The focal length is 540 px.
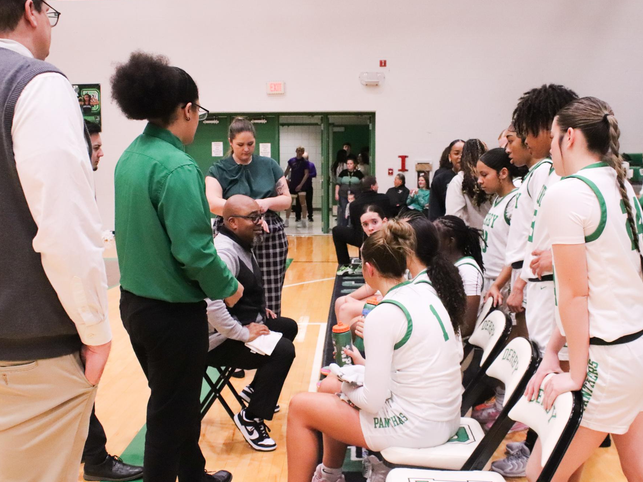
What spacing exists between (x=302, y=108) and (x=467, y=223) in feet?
21.1

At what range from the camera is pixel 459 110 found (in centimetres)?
941

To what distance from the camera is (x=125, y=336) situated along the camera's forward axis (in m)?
4.58

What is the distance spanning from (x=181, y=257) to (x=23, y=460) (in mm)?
680

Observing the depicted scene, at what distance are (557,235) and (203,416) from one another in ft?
6.50

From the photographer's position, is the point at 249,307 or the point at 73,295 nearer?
the point at 73,295

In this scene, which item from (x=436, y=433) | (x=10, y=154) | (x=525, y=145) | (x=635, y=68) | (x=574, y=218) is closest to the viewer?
(x=10, y=154)

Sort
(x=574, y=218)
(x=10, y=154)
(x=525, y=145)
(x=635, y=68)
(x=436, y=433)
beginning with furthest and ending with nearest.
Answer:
(x=635, y=68) > (x=525, y=145) > (x=436, y=433) > (x=574, y=218) > (x=10, y=154)

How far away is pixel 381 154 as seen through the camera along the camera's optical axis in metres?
9.71

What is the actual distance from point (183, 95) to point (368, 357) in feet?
3.50

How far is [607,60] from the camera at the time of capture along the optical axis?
9.07 meters

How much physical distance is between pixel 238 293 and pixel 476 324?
147 centimetres

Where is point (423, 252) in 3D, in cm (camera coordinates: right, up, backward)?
(43, -5, -225)

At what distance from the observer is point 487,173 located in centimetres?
304

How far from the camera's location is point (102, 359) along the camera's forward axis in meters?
1.28

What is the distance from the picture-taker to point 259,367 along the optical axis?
8.88 feet

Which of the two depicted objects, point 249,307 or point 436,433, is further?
point 249,307

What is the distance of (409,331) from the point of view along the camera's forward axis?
176 centimetres

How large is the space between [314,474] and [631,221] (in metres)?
1.47

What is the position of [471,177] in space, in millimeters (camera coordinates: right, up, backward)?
(1009, 425, -3623)

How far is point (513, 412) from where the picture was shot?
1.66 m

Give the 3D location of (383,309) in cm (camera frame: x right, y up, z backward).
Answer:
(20, -22, -177)

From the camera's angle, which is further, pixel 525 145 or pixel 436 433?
pixel 525 145
